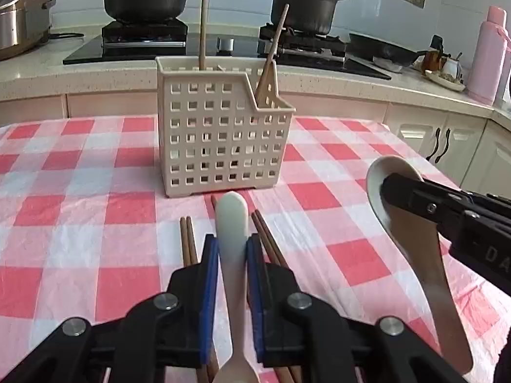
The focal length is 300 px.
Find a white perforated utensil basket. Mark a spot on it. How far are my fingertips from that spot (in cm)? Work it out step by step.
Where the fingertips would meet: at (232, 249), depth ≈ 13.1 cm
White perforated utensil basket: at (222, 138), depth ≈ 32.4 cm
Forward = object depth - fingertip depth = 32.4 - 13.1 = 19.3 cm
Right of the fingertips ≈ -1.2 cm
Down from the fingertips ≈ -7.0 cm
Distance = √(forward² + right² + down²) = √(19.3² + (-1.2)² + (-7.0)²) = 20.6 cm
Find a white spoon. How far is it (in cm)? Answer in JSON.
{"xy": [231, 234], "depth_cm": 12.5}
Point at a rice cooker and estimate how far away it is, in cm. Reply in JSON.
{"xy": [3, 21], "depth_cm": 52.1}
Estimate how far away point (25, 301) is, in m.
0.195
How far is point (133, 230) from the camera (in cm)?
29.3
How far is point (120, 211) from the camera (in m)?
0.315
